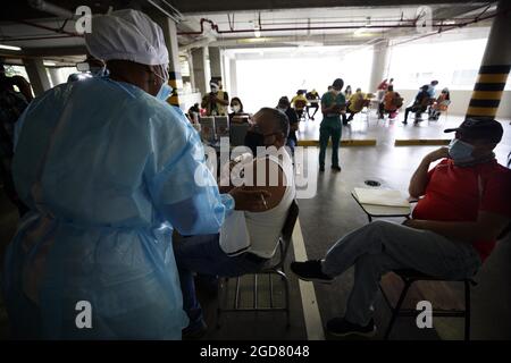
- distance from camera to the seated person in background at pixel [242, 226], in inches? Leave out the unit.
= 55.5
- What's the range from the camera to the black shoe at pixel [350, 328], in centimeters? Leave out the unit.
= 158.2
